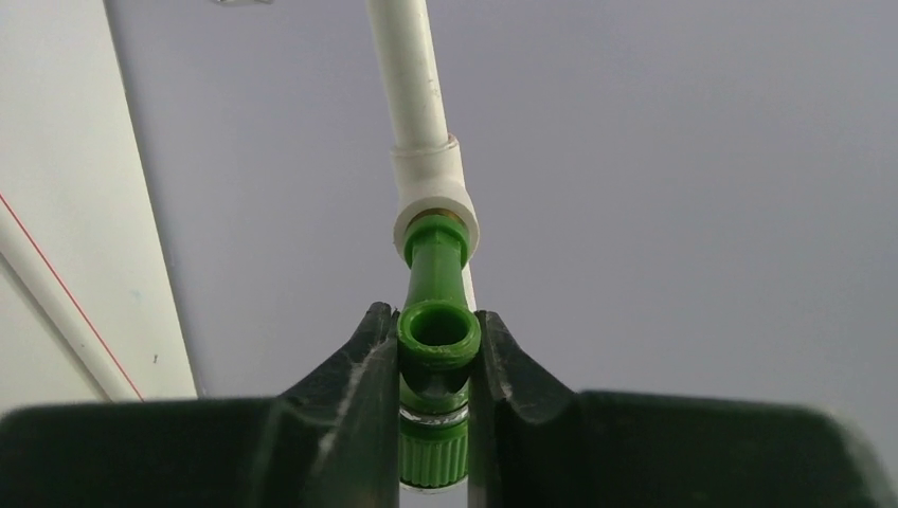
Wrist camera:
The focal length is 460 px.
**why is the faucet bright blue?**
the faucet isn't blue, it's green.

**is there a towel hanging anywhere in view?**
no, there's no towel in view.

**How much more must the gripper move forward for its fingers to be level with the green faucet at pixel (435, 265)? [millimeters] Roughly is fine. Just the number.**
21

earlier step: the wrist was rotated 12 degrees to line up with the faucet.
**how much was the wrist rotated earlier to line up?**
12 degrees

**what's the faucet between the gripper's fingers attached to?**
it's attached to a white pipe fitting.

